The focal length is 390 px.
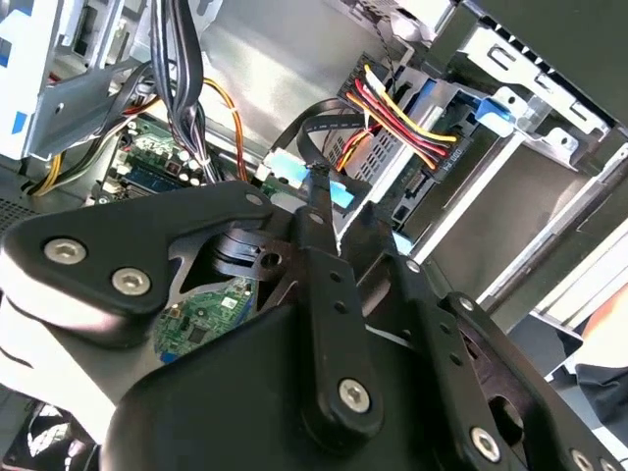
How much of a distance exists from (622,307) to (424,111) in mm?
442

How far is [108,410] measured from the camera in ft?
0.201

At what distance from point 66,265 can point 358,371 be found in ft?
0.174

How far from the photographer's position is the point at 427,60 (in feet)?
0.486

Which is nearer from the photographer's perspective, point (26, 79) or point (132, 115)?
point (26, 79)

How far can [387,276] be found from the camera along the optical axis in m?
0.117

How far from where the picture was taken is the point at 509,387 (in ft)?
0.307

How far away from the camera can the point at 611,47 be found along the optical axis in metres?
0.147

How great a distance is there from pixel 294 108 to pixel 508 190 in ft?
0.567

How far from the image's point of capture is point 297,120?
0.271m

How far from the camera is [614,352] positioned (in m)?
0.502

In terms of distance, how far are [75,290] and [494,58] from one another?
0.160 metres

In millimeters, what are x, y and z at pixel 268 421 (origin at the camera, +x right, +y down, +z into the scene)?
(-7, 29, 60)

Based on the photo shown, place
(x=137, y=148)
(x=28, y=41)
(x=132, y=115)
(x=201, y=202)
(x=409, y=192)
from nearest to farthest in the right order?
(x=201, y=202) < (x=28, y=41) < (x=409, y=192) < (x=132, y=115) < (x=137, y=148)

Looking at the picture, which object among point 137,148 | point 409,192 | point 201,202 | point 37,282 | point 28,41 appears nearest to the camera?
point 37,282

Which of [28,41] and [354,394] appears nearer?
[354,394]

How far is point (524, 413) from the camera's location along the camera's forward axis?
0.088 meters

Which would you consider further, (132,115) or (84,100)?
(132,115)

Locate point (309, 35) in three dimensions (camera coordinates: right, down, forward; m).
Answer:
(-0.002, -0.149, 0.292)

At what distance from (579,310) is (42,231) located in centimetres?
54.2

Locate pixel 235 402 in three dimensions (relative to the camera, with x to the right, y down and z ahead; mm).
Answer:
(-12, 26, 60)

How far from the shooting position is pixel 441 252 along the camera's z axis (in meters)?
0.297

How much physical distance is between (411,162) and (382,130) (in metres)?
0.047
